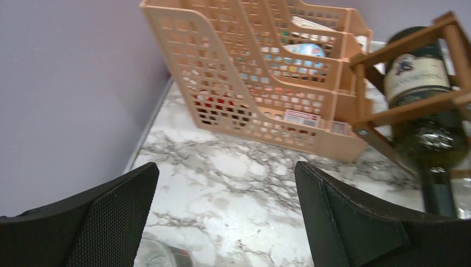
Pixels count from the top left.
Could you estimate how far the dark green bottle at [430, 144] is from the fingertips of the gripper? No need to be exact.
Looks like 10 in.

